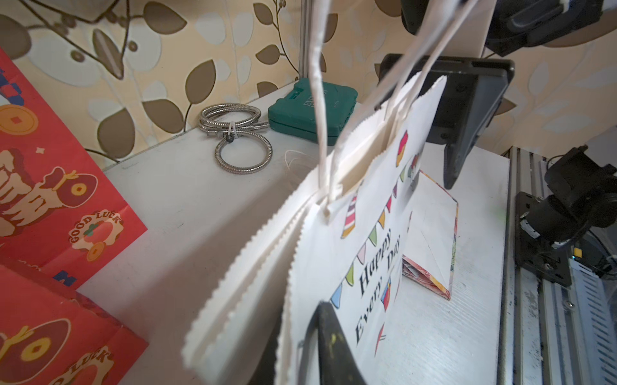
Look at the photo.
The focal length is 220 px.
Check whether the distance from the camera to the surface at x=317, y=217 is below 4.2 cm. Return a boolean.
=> false
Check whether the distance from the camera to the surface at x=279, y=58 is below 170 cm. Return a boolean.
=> true
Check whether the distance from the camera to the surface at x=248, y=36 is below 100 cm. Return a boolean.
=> true
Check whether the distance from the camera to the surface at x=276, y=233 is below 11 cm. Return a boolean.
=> true
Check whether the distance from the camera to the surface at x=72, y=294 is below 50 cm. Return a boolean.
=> true
